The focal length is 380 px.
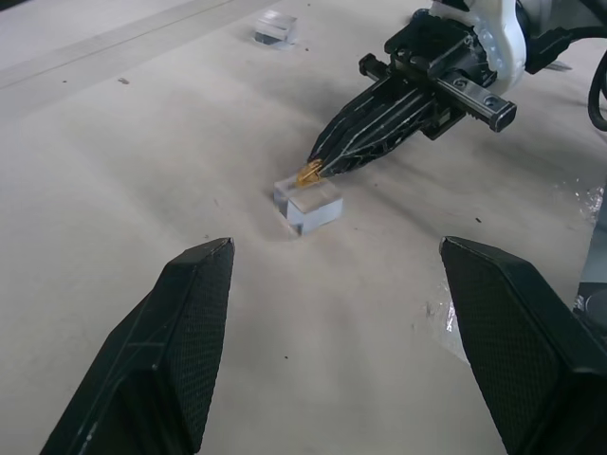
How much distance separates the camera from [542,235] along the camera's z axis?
23.6 cm

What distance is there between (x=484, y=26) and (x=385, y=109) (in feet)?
0.211

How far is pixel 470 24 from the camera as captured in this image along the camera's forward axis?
19.5 centimetres

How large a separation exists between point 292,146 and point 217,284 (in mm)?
178

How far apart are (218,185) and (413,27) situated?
0.141m

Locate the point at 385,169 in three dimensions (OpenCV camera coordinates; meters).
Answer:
(0.054, -0.040, 0.249)

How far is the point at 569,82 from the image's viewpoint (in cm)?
35.9

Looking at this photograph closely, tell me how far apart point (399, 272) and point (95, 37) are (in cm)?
30.2

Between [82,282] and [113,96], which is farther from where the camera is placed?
[113,96]

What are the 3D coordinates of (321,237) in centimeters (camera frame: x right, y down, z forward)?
(0.9, 0.5, 21.0)

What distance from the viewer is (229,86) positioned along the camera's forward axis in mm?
283

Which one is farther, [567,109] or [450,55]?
[567,109]

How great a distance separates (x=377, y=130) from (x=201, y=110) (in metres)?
0.130

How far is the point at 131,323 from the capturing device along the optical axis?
0.065 m

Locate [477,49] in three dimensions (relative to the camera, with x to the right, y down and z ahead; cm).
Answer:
(9.1, -9.4, 19.5)

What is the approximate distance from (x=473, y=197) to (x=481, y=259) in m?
0.184

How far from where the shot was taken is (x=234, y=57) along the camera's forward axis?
0.310m

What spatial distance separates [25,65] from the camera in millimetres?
267

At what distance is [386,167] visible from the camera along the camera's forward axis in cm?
25.0

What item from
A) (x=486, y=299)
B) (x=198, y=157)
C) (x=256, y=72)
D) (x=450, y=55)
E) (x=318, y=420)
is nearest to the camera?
(x=486, y=299)

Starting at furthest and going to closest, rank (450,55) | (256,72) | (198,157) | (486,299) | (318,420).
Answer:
(256,72) → (198,157) → (450,55) → (318,420) → (486,299)

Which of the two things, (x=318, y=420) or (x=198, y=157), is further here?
(x=198, y=157)

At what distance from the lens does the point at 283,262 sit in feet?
0.647
